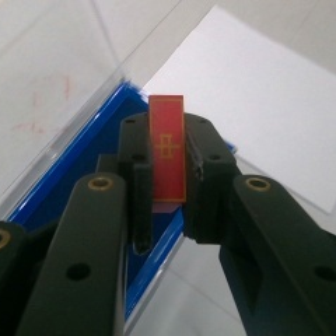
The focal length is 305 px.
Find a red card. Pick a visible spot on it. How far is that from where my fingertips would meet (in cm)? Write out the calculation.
Where the fingertips would meet: pixel (154, 154), depth ≈ 10.8 cm
Red card: pixel (167, 149), depth ≈ 10.4 cm
Ahead = object depth - fingertip depth = 10.4 - 10.8 = -0.4 cm
Right of the fingertips ≈ 0.4 cm
Down from the fingertips ≈ -0.2 cm
Distance = √(ahead² + right² + down²) = √((-0.4)² + 0.4² + (-0.2)²) = 0.6 cm
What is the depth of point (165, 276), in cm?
17.3
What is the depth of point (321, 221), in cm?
18.8
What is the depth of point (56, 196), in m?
0.17
